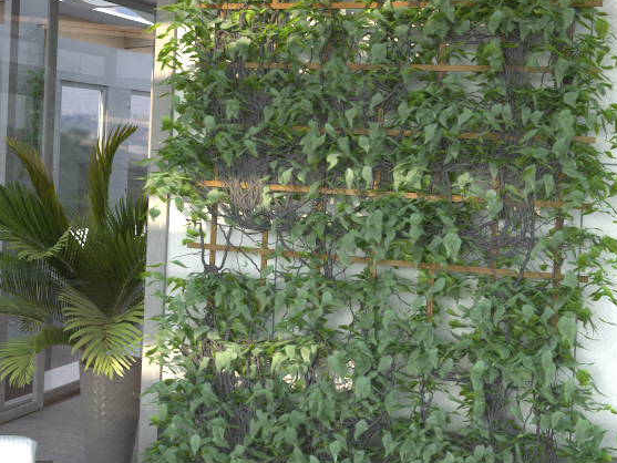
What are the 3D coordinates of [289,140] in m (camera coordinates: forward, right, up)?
(3.39, -0.07, 0.32)

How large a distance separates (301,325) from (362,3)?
1.12m

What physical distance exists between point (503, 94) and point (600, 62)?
332 mm

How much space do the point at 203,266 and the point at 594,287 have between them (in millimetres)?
1407

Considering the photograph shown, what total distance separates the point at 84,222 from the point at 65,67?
0.62 m

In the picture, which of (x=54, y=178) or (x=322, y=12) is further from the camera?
(x=54, y=178)

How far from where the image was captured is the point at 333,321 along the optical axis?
3.51 metres

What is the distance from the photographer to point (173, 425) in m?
3.50

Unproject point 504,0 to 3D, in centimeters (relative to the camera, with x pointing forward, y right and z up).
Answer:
(309, 63, 74)

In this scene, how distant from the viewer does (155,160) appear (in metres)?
3.70

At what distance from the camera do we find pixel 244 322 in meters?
3.47

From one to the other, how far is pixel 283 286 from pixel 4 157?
4.33 ft

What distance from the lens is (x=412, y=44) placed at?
3.34 m

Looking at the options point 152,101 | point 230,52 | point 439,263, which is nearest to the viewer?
point 439,263

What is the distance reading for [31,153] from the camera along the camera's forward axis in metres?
3.95

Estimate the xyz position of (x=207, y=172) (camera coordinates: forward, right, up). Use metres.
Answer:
(3.50, -0.36, 0.21)

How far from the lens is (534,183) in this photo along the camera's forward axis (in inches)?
120

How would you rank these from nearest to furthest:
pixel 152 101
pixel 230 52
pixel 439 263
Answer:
pixel 439 263, pixel 230 52, pixel 152 101

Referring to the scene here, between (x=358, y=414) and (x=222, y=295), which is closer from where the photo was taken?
(x=358, y=414)

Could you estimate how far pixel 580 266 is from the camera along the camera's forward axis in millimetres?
3095

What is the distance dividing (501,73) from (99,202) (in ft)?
5.45

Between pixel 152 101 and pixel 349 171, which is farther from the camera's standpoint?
pixel 152 101

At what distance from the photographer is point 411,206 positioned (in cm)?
317
